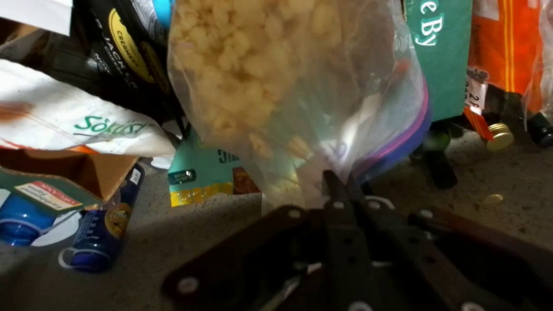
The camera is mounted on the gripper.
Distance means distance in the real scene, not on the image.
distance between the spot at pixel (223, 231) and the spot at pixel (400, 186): 36.0 cm
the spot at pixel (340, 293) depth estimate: 7.4 cm
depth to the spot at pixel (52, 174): 46.1 cm
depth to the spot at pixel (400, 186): 56.2 cm
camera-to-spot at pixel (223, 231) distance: 66.0 cm
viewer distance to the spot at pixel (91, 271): 71.2 cm
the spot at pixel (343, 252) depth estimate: 9.2 cm
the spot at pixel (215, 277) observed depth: 8.8 cm
